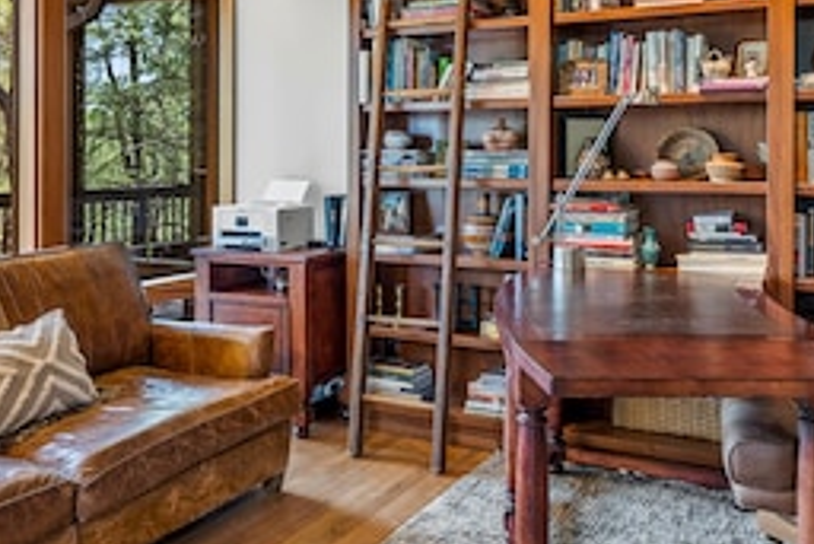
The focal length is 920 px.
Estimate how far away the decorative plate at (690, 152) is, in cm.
360.7
